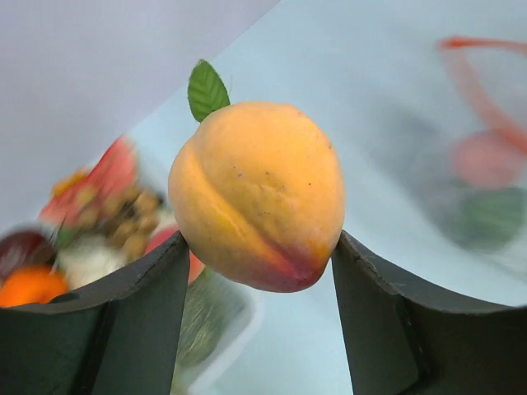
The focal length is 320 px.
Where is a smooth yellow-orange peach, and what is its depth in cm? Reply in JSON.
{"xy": [257, 189], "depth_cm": 10.6}
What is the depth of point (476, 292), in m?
0.422
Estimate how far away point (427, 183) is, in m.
0.477
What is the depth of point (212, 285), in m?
0.411
